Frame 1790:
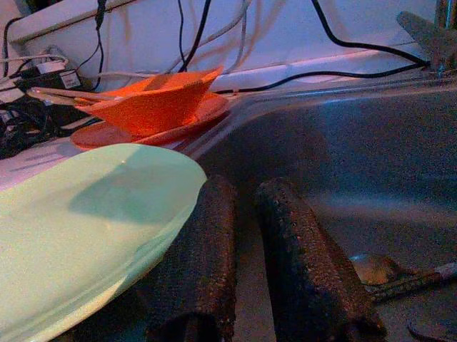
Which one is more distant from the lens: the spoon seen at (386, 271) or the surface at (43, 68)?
surface at (43, 68)
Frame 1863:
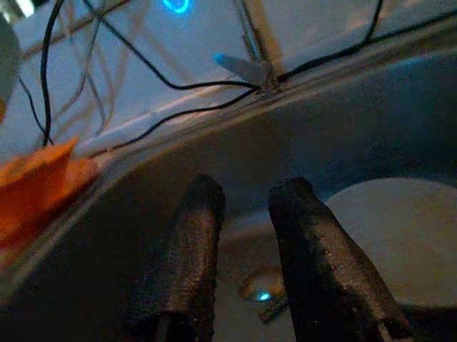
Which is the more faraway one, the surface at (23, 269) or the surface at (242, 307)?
surface at (242, 307)
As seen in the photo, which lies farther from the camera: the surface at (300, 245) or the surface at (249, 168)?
surface at (249, 168)
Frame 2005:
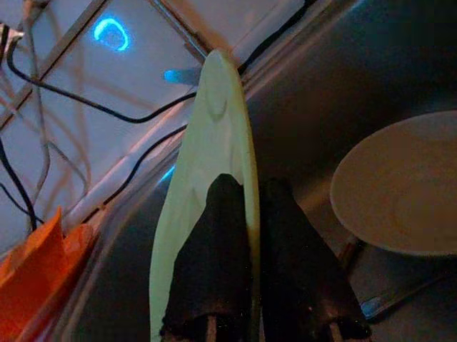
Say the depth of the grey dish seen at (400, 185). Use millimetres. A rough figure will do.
315
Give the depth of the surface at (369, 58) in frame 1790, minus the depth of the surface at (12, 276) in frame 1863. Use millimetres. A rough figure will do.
168
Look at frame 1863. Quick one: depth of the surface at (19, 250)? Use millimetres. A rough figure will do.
278
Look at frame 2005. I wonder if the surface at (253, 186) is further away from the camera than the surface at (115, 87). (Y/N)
N
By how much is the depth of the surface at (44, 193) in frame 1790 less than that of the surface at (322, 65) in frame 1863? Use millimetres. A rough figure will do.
157
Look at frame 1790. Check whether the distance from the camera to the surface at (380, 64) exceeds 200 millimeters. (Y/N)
Y
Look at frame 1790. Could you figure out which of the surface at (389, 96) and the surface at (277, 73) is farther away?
surface at (277, 73)
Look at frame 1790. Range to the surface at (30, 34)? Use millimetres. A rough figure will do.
717
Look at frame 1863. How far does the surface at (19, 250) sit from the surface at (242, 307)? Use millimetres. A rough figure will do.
241
